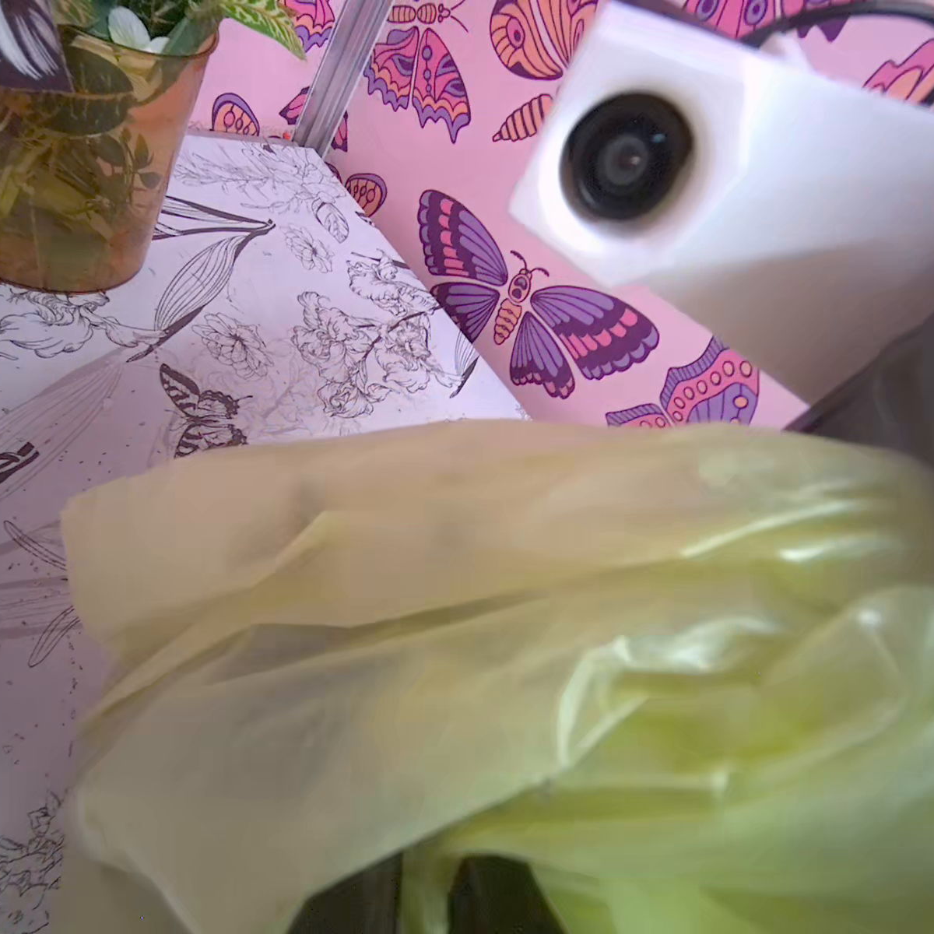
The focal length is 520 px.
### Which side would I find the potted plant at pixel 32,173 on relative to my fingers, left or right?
It's left for the potted plant at pixel 32,173.

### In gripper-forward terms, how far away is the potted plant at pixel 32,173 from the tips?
Approx. 10.8 inches.

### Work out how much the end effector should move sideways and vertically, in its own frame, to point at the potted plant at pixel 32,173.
The gripper should go 8.8 inches left and 3.5 inches up.

